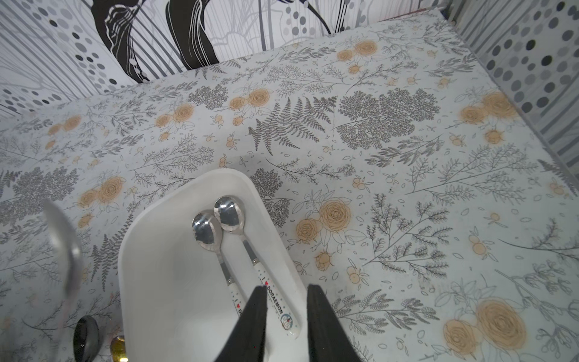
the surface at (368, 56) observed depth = 36.1 centimetres
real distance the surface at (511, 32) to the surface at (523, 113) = 12.2 centimetres
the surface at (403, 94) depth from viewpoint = 31.8 centimetres
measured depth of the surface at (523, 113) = 32.3 centimetres
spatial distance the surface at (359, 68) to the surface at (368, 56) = 3.1 centimetres
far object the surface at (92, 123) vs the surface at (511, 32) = the surface at (92, 123)
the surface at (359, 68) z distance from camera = 35.4 centimetres
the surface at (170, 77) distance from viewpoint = 42.6 centimetres
